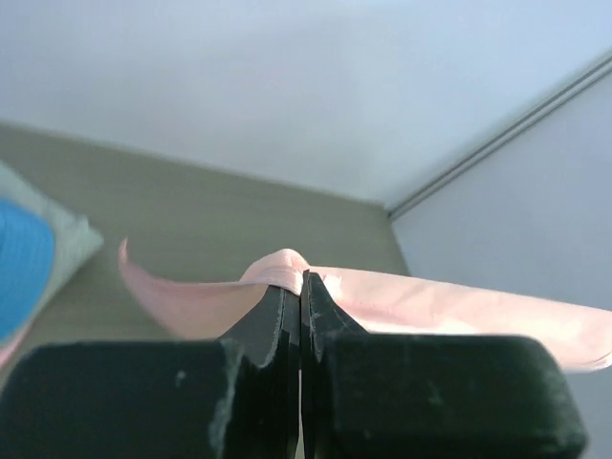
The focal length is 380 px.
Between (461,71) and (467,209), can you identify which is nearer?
(461,71)

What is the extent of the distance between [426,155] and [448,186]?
0.454 feet

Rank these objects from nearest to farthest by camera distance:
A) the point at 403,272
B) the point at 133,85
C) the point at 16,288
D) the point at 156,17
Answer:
the point at 16,288 → the point at 156,17 → the point at 133,85 → the point at 403,272

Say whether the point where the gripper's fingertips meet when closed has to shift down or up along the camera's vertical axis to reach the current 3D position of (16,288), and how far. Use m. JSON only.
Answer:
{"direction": "down", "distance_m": 0.045}

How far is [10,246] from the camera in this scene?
41.2 centimetres

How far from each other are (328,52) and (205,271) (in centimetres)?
40.5

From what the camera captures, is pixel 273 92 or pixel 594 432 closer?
pixel 273 92

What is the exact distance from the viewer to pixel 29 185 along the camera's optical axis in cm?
50.2

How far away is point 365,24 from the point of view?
562mm

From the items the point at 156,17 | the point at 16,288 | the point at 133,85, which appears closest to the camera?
the point at 16,288

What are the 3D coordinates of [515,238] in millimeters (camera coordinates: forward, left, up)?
(862, -483, -16)

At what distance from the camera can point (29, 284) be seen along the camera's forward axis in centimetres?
42.0

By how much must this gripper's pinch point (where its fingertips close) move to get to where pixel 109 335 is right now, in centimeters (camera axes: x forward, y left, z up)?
(33.9, 25.6, -11.8)

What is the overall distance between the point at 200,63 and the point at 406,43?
33.2 cm

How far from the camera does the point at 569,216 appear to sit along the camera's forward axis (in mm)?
786

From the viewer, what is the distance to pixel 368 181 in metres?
0.960

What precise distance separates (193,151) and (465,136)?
24.43 inches

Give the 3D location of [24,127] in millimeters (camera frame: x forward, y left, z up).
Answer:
(556, 423, 156)

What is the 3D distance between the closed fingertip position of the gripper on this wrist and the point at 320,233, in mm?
702

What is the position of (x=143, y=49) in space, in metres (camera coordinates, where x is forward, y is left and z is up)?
(0.510, 0.223, 0.250)

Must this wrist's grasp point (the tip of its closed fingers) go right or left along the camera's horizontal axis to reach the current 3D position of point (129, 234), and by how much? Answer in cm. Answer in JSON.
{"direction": "left", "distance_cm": 26.9}

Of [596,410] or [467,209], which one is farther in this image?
[467,209]

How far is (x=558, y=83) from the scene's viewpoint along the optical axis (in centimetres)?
79.5

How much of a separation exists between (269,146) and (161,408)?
0.745 meters

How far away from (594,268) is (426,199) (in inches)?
16.68

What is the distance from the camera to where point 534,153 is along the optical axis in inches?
33.46

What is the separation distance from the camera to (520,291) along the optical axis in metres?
0.843
